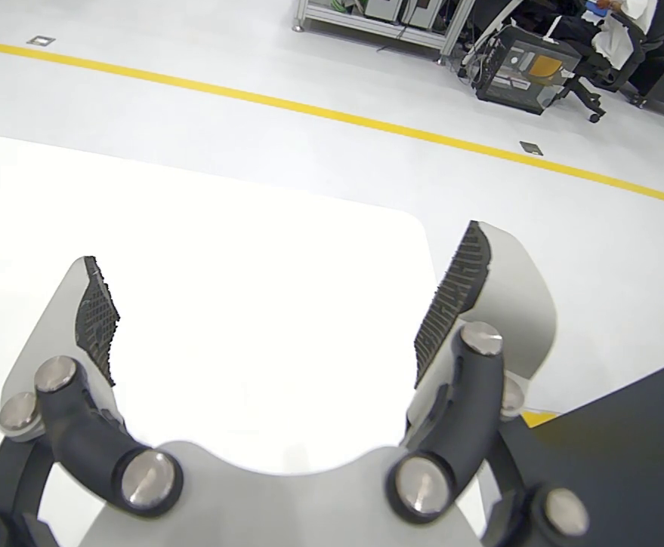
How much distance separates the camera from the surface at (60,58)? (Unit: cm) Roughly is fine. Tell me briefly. The surface at (60,58) sits about 167 cm away.
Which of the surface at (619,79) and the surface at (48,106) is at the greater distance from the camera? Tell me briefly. The surface at (619,79) is farther.
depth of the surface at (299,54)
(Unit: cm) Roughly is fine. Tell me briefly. 222 cm, roughly.
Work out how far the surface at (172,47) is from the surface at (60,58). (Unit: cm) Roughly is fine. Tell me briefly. Best guess: 61 cm.
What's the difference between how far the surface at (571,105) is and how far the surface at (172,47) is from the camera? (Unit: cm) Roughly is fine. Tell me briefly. About 79 cm.
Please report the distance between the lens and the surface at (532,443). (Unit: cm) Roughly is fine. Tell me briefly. Around 8 cm.
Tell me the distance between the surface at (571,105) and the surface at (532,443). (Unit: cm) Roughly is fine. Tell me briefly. It's about 345 cm.
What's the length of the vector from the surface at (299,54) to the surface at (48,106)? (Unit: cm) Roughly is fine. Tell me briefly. Somewhere around 149 cm.
